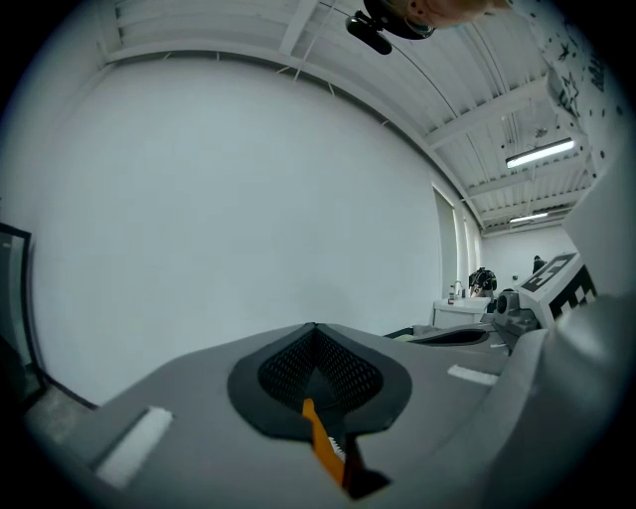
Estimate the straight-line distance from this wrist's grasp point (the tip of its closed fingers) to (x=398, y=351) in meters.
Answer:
0.056

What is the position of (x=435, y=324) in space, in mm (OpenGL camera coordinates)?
(1183, -719, -1204)

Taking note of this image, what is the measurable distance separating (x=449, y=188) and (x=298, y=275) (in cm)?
318.1

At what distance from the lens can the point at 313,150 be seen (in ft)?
2.663

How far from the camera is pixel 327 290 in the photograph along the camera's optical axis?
75.0 centimetres

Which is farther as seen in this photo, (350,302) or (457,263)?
(457,263)

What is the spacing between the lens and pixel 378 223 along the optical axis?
3.208ft

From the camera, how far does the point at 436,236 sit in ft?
4.720

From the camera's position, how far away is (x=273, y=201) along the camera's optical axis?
2.214ft

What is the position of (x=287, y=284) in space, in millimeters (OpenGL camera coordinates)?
(-139, -142, -661)

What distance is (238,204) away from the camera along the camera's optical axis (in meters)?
0.597

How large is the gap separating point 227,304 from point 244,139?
0.811m

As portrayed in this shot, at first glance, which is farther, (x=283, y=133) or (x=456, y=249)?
(x=456, y=249)

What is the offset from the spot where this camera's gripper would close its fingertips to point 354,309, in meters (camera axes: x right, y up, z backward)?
(0.195, -0.266, -0.700)

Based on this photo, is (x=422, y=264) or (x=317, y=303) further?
(x=422, y=264)

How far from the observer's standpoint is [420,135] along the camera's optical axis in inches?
52.31

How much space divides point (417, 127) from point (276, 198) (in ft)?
6.418

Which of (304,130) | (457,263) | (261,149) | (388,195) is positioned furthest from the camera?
(457,263)

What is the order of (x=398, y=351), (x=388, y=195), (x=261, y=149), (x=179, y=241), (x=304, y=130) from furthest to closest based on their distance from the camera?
(x=388, y=195) → (x=304, y=130) → (x=261, y=149) → (x=179, y=241) → (x=398, y=351)

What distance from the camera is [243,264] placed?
0.585 m

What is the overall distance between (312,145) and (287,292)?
0.867m

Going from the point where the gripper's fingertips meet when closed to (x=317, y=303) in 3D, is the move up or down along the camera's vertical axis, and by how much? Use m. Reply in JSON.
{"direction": "down", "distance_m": 0.194}

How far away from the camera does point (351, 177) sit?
3.008ft

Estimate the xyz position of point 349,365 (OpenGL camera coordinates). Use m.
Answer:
(0.017, -0.062, -0.071)

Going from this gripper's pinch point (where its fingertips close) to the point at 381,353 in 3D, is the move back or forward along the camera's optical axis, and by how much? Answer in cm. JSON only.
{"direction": "back", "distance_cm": 4.3}

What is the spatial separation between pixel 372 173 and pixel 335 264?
30.60 inches

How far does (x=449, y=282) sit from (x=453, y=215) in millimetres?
1482
